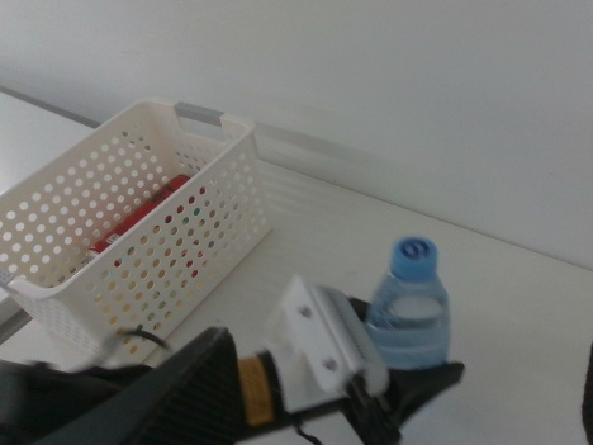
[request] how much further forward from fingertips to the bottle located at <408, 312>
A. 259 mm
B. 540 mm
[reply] A
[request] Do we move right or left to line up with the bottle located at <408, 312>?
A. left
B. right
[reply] B
